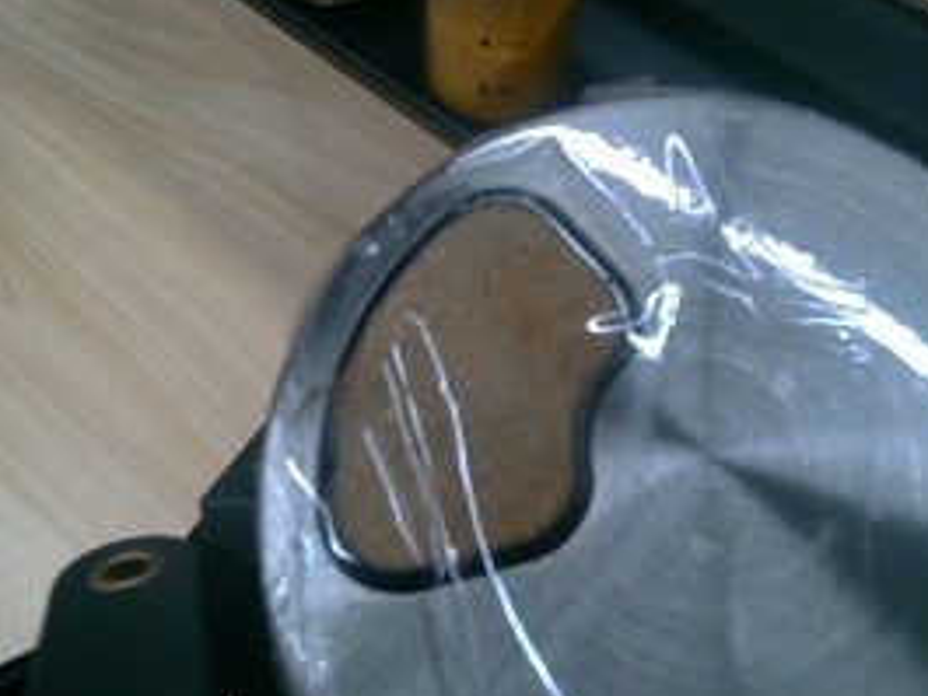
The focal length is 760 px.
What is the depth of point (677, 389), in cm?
7.0
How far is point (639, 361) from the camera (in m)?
0.071
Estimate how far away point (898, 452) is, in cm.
6.6
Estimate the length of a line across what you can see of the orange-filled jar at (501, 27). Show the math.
True size ≈ 4.8 cm
Edge pixels: (428, 27), (569, 27)
Size in pixels = 569 - 428 = 141 px
